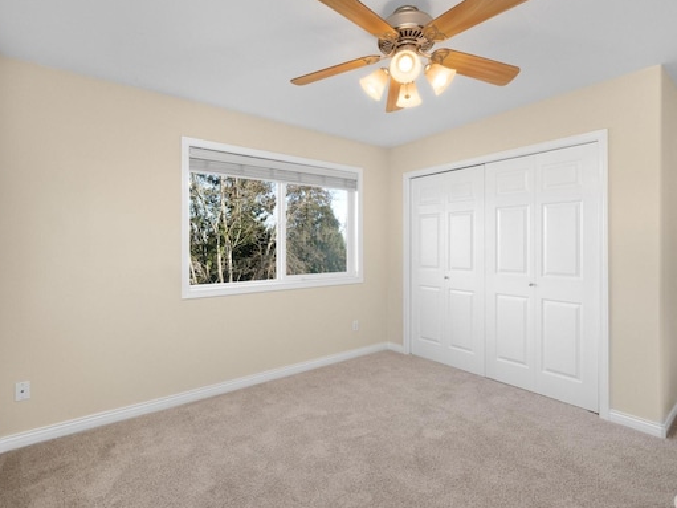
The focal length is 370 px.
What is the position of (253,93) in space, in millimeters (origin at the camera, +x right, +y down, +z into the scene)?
(-634, -1207, 2763)

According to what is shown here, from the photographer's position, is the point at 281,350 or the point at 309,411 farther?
the point at 281,350

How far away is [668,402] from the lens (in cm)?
244

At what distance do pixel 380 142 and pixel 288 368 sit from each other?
8.32 feet

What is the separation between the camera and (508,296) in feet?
10.6

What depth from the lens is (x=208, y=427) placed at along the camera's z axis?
8.40ft

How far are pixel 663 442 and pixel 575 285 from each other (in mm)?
1064

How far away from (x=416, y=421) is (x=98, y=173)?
277cm

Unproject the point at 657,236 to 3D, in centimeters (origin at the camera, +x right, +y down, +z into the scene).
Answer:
(205, -11, 232)

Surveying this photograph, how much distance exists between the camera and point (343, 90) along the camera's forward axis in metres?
2.72

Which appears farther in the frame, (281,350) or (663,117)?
(281,350)

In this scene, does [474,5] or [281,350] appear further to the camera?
[281,350]

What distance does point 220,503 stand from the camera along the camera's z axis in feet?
6.01

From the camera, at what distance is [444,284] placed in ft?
12.4

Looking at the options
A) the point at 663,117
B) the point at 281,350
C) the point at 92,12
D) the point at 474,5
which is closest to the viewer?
the point at 474,5

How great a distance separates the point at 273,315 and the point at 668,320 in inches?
118

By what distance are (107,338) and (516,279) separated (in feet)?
10.4

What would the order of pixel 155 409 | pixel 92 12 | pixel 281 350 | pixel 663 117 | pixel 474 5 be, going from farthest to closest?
1. pixel 281 350
2. pixel 155 409
3. pixel 663 117
4. pixel 92 12
5. pixel 474 5

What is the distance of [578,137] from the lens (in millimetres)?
2668

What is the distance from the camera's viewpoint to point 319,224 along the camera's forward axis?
12.9 feet

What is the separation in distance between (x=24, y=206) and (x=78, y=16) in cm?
119

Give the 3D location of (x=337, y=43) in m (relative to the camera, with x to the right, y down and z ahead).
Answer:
(-0.01, -1.18, 2.03)

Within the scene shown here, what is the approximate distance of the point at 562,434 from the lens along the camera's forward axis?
238 centimetres
